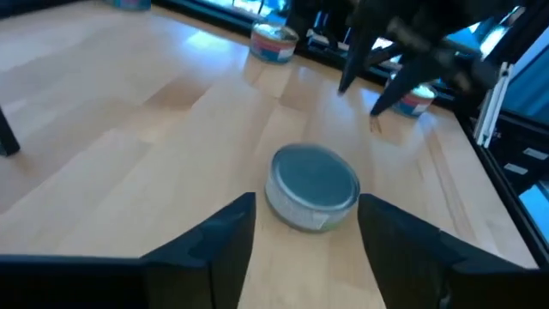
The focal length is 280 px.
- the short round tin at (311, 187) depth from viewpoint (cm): 24.4
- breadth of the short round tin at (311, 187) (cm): 7.8
